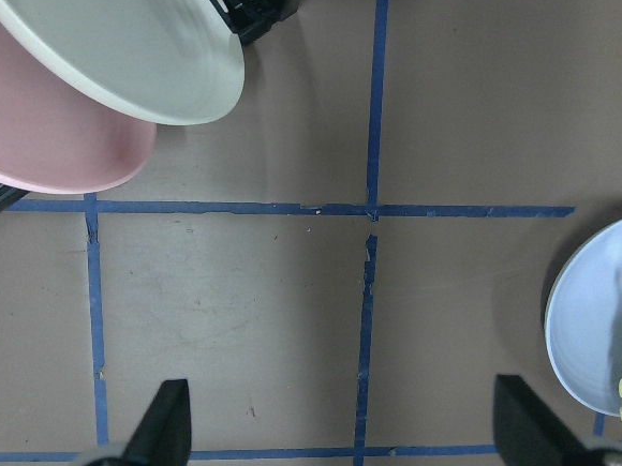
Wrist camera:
The arm's lateral step to align the jaws with the plate at pixel (586, 324) is 25.8cm right.
The axial distance from the jaws to the plate at pixel (586, 324) is 30.6cm.
